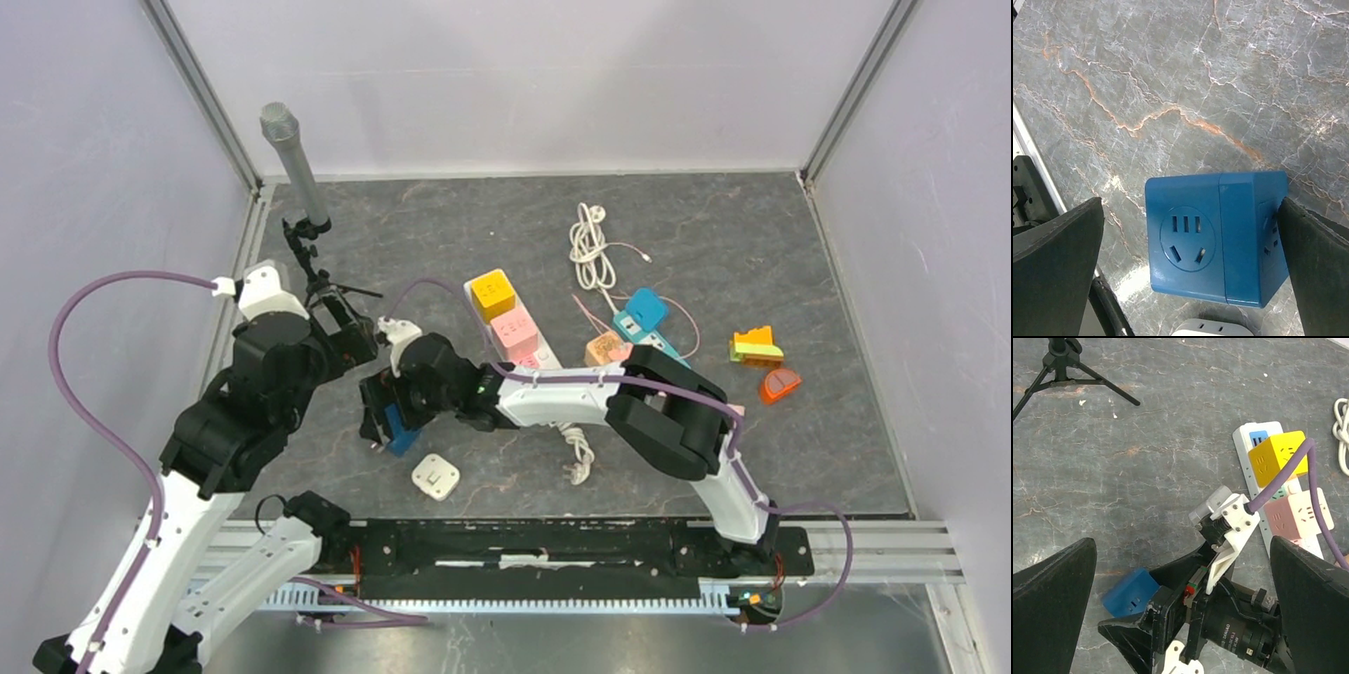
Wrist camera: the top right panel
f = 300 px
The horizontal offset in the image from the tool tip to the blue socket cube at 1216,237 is 1.2 cm right.
